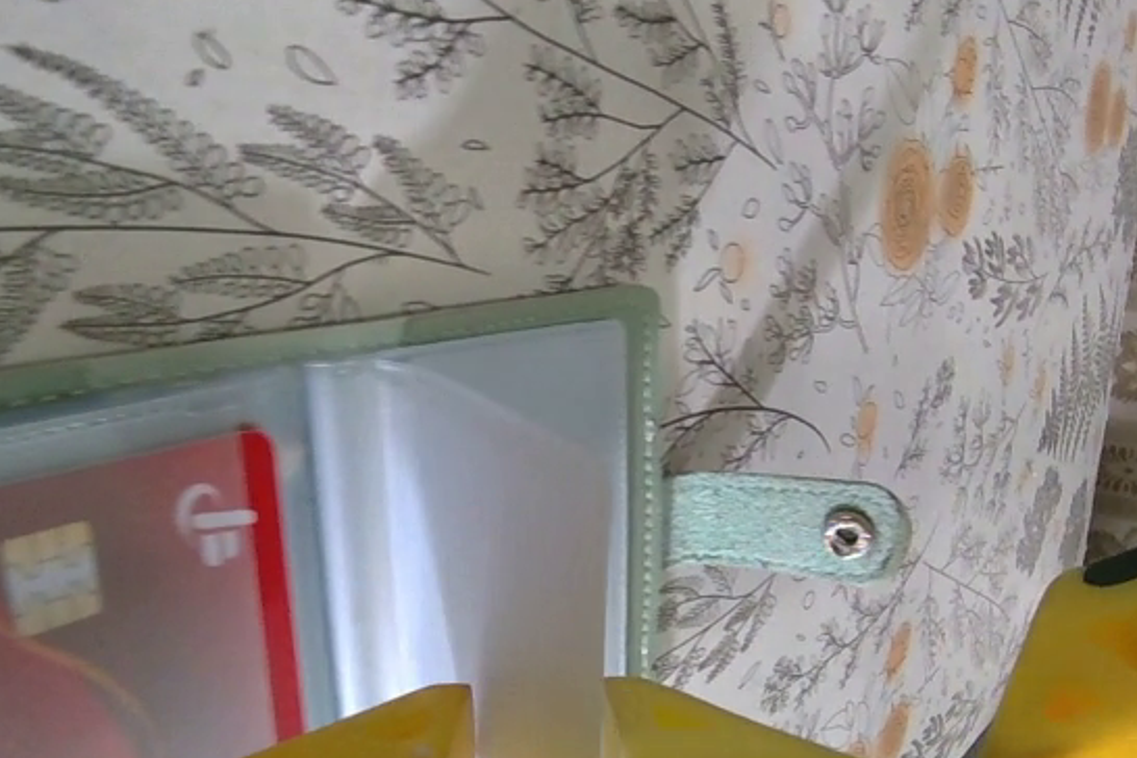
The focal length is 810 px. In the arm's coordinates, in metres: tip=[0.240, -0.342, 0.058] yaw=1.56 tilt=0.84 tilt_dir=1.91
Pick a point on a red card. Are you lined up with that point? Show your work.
Red card: at (59, 632)
Going straight down, the gripper lands at: (367, 633)
Offset right in the image ≈ -0.039 m
Offset up in the image ≈ 0.015 m
Image right, in the arm's axes = (cos(yaw), sin(yaw)) = (cos(1.56), sin(1.56)) = (0.011, 1.000)
Image up, in the arm's axes = (-sin(yaw), cos(yaw)) = (-1.000, 0.011)
Move = offset right × image right + offset up × image up = -0.039 × (0.011, 1.000) + 0.015 × (-1.000, 0.011) = (-0.015, -0.039) m
New position = tip + move = (0.240, -0.342) + (-0.015, -0.039) = (0.225, -0.381) m
Length of the move = √((-0.015)² + (-0.039)²) = 0.042 m
Lined up (within 0.02 m)? 0.042 ≥ 0.02, so no
